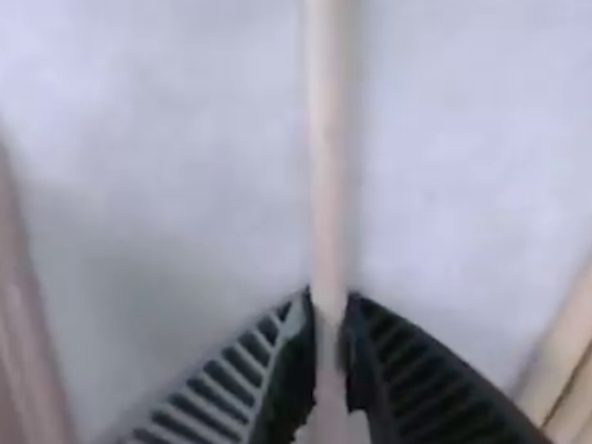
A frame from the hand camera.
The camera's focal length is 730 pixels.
The distance between the lens and point <95, 353> is 136 millimetres.
A straight line from point <195, 259> to the single chopstick at <321, 39> would be 43 millimetres long.
The real-world distance between point <95, 353> and point <472, 412> is approximately 70 millimetres.
Relative to the camera, the single chopstick at <321, 39> sits at a depth of 108 millimetres.
The camera is separated from point <514, 95> by 109 millimetres.
Looking through the camera, point <262, 413> is about 100 millimetres away.
Comparing how far point <195, 259> and point <220, 436> are from the camera, the nearer is point <220, 436>.
The range from the camera to point <257, 87> is 112 millimetres.
